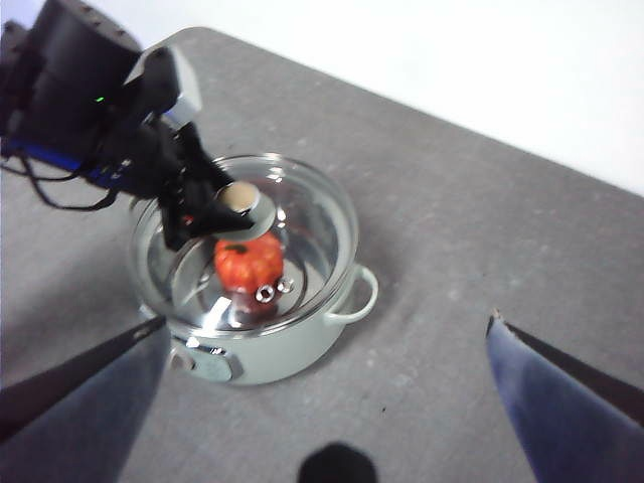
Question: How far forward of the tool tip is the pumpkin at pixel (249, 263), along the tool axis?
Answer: Roughly 34.8 cm.

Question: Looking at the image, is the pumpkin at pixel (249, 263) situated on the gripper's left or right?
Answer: I'm going with left.

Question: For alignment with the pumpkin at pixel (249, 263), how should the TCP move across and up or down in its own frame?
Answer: Shift 9.0 cm left and 13.5 cm down.

